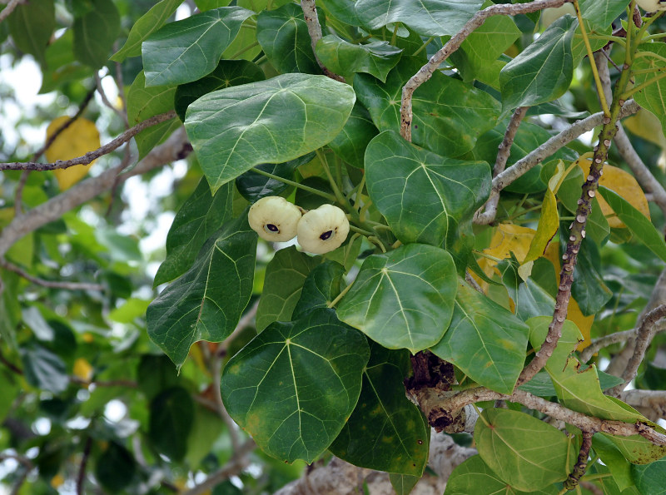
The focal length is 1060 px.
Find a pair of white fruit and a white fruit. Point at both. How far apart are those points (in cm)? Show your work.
Pair of white fruit: pixel (299, 224), depth ≈ 79.8 cm
White fruit: pixel (274, 219), depth ≈ 79.5 cm
Offset across the image ≈ 1.9 cm
Depth offset = 79.8 - 79.5 = 0.3 cm
Total distance = sqrt(offset across the image^2 + depth offset^2) = sqrt(1.9^2 + 0.3^2) = 1.9 cm
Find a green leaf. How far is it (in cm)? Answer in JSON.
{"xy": [256, 126], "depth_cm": 71.6}
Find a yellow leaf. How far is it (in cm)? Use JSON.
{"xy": [619, 187], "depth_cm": 104.3}
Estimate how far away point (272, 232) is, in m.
0.81
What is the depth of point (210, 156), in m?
0.70
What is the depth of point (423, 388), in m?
0.82
